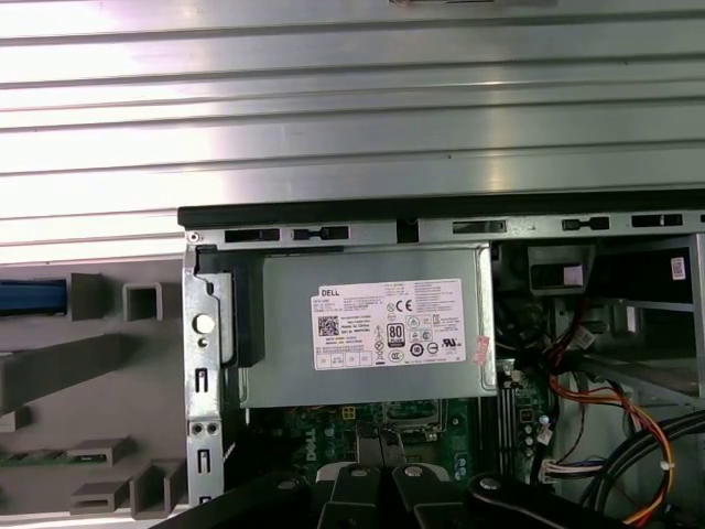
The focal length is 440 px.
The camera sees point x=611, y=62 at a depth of 390 mm.
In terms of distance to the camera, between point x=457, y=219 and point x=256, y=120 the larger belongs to point x=256, y=120.
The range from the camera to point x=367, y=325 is 222 mm.
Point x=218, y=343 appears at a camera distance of 205 mm.
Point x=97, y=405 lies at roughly 366 mm from the camera.
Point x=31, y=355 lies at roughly 260 mm from the camera.
